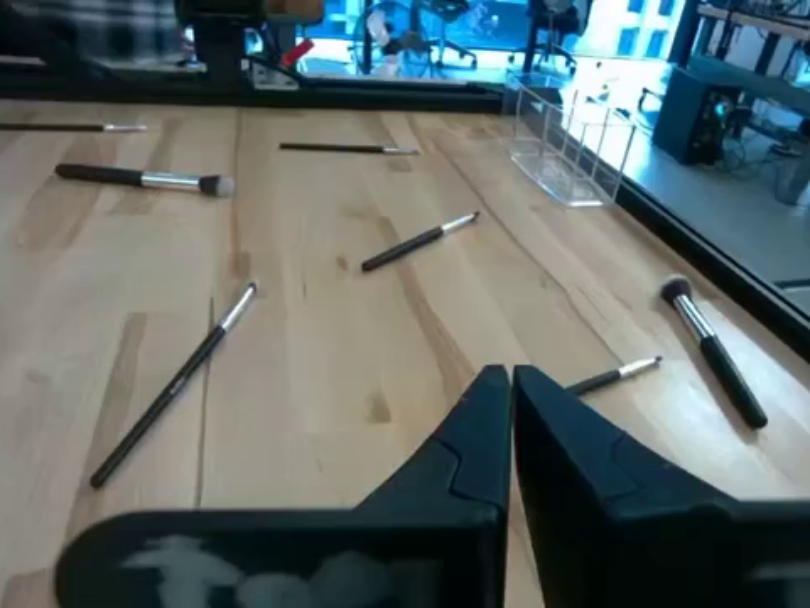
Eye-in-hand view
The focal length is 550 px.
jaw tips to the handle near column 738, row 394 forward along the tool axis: 7 in
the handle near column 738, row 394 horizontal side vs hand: right
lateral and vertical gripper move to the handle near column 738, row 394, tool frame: right 6 in and down 4 in
